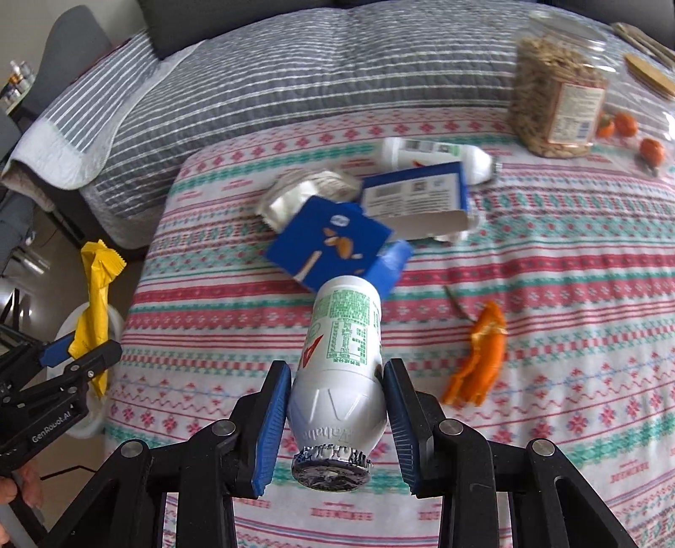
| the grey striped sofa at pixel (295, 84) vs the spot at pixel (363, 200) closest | the spot at pixel (363, 200) |
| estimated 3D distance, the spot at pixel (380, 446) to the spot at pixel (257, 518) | 11.5 cm |
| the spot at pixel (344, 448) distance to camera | 8.1 cm |
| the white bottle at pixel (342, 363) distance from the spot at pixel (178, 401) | 21.3 cm |
